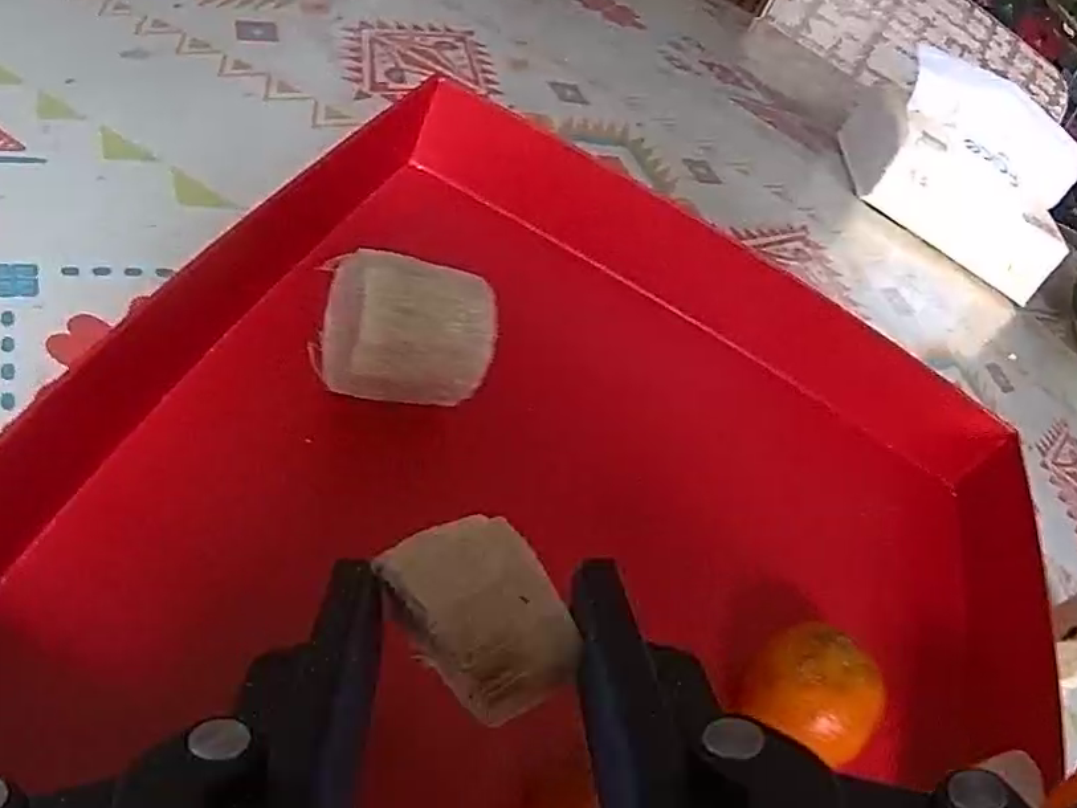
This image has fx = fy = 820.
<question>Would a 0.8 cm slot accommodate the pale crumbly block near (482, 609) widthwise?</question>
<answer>No.</answer>
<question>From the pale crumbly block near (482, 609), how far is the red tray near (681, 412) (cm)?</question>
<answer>13.9 cm.</answer>
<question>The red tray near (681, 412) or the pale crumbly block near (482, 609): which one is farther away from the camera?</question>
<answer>The red tray.</answer>
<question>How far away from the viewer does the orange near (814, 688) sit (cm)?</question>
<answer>14.7 cm.</answer>
